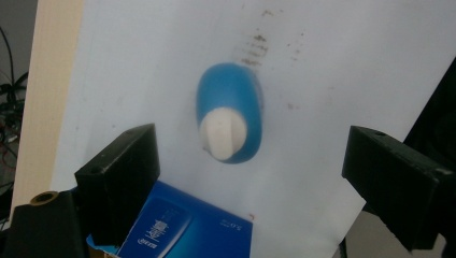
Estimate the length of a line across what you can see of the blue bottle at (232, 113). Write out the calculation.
Real size ≈ 5.0 cm
Edge pixels: (197, 113), (260, 113)
Apparent size = 260 - 197 = 63 px
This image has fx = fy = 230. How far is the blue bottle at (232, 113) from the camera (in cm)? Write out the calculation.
Distance = focal length · real size / apparent size = 230 · 5.0 / 63 = 18.3 cm
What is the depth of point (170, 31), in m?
0.339
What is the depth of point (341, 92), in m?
0.320
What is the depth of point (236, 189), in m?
0.373
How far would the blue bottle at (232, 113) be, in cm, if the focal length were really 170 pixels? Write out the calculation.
Distance = focal length · real size / apparent size = 170 · 5.0 / 63 = 13.5 cm
